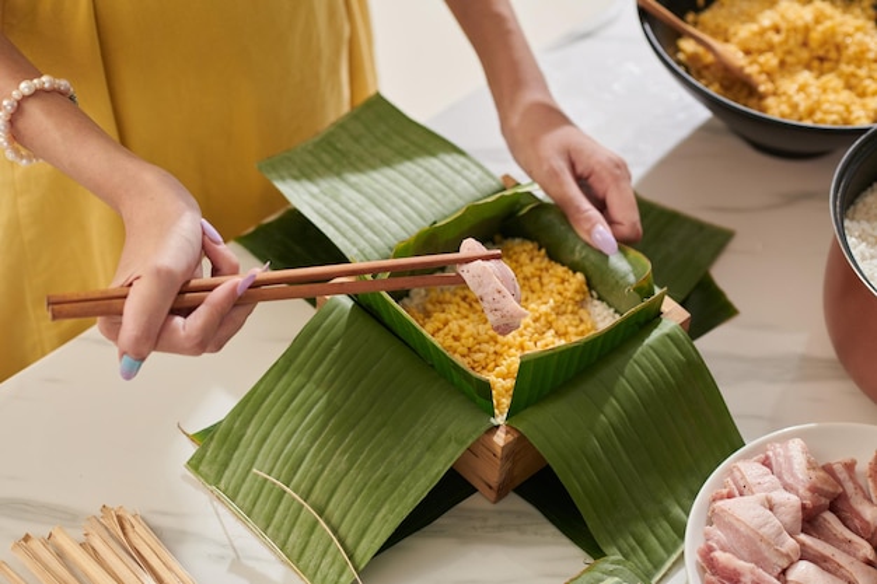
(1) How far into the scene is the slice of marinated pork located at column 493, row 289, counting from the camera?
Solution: 76.7 cm.
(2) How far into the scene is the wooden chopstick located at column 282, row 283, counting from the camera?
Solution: 77.2 cm.
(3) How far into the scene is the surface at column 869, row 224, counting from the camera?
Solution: 88.8 cm.
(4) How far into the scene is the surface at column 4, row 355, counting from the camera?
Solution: 98.2 cm.
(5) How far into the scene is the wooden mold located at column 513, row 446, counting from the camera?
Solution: 78.5 cm.
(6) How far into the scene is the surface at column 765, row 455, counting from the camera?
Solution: 78.4 cm.
